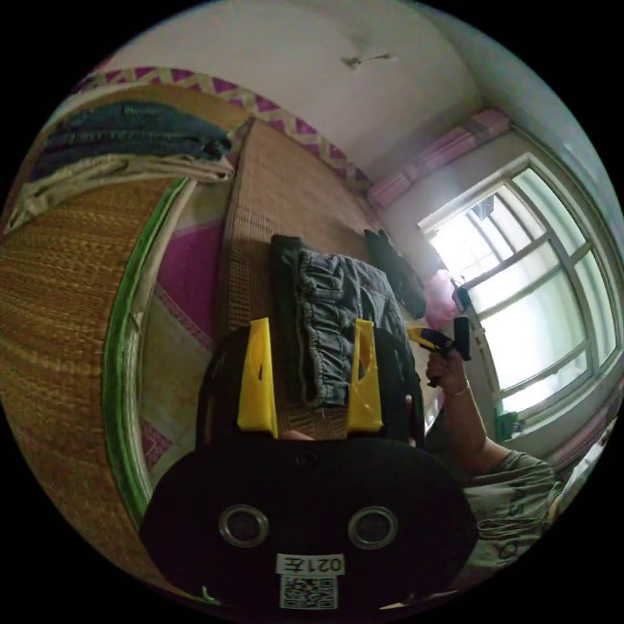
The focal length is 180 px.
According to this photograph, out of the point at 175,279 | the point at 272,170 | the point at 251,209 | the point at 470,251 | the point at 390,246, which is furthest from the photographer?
the point at 470,251

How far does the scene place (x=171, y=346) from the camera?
0.505 feet

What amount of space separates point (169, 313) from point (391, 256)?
2.462 ft

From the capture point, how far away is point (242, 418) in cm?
6.2

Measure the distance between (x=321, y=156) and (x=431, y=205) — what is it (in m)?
1.154

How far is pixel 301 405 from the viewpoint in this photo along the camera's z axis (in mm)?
218

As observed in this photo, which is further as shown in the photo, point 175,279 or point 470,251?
point 470,251

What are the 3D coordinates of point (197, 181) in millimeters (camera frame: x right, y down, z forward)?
(-225, -259, 249)

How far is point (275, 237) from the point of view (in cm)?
29.9

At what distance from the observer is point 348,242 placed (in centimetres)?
62.9

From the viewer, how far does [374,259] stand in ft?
2.378

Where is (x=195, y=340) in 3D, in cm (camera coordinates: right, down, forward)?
(-13.1, 2.4, 17.6)

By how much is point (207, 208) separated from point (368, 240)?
0.683 metres

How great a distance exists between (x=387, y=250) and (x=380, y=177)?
162.4 cm

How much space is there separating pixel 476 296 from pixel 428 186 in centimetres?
116.1

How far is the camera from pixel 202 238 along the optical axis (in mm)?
229

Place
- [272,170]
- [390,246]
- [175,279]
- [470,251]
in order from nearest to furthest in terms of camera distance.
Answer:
[175,279], [272,170], [390,246], [470,251]

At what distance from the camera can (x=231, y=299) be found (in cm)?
21.8

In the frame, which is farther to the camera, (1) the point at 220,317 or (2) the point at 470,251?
(2) the point at 470,251

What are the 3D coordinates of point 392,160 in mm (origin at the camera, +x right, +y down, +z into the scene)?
(808, -1666, 1433)

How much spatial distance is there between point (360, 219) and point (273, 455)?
3.878ft

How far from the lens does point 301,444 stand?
0.051m

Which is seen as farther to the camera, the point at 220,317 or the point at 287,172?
the point at 287,172
